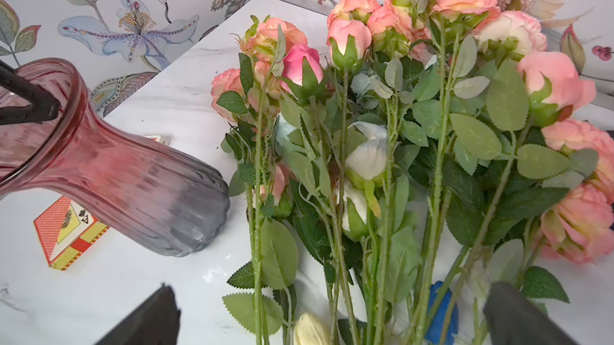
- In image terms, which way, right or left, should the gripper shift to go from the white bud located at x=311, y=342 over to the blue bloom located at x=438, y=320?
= right
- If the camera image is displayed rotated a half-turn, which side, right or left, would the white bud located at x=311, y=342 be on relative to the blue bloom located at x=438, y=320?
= right
